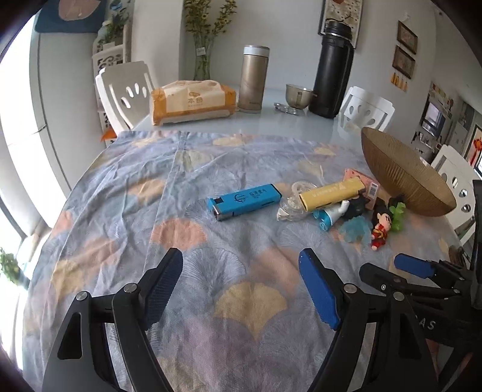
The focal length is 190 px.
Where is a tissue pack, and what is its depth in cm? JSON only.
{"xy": [191, 100], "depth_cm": 34.9}
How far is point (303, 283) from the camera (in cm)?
14.2
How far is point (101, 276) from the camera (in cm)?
12.0
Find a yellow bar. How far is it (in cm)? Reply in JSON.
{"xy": [334, 193], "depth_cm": 18.0}
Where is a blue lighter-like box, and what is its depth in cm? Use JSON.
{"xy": [244, 200], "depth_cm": 19.3}
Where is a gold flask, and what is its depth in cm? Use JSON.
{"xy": [253, 80], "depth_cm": 41.0}
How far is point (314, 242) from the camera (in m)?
0.175
